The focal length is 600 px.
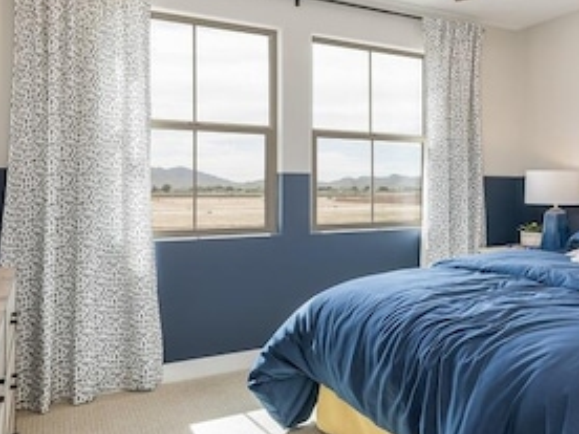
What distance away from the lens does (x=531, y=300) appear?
2.14 m

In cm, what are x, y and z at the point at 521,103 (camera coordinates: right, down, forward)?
(200, -99, 495)

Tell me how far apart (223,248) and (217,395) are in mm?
936

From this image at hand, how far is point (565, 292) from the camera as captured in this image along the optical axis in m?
2.26

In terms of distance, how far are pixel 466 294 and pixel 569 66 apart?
117 inches

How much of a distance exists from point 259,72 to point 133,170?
1076 mm

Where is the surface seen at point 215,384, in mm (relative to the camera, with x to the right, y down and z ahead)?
(-414, 1018, 3877)

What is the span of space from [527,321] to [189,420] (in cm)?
202

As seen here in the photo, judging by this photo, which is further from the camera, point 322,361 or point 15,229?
point 15,229

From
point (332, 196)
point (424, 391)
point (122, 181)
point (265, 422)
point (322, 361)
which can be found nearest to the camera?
point (424, 391)

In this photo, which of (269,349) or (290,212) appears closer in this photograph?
(269,349)

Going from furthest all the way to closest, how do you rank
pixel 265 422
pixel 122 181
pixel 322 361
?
1. pixel 122 181
2. pixel 265 422
3. pixel 322 361

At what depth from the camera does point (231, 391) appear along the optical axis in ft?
12.2

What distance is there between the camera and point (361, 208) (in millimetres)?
4554

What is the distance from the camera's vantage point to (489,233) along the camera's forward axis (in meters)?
4.88

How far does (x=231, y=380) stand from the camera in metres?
3.94

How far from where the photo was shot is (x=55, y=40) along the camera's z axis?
11.9 feet

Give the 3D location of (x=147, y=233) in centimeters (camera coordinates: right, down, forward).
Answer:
(-77, 10, 380)

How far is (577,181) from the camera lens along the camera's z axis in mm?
4129

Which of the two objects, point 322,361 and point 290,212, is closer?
point 322,361

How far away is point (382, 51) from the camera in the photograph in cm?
457

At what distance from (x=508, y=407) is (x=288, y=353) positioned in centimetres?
142

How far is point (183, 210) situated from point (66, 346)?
1.01 meters
